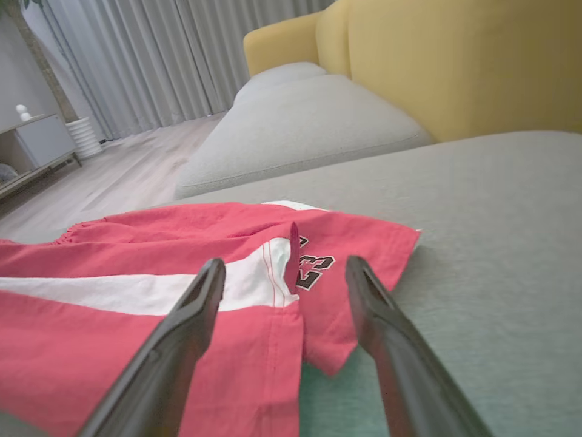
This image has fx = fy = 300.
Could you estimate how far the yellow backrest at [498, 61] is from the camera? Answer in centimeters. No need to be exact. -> Maybe 49 cm.
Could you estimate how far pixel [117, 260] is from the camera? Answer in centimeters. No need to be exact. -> Maybe 21 cm.
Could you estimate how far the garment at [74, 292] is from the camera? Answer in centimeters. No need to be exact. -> Maybe 19 cm.
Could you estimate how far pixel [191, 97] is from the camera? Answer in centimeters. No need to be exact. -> Maybe 351 cm.
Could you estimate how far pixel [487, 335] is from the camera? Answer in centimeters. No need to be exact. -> Maybe 16 cm.
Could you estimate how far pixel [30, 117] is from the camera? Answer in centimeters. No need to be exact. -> Maybe 248 cm.
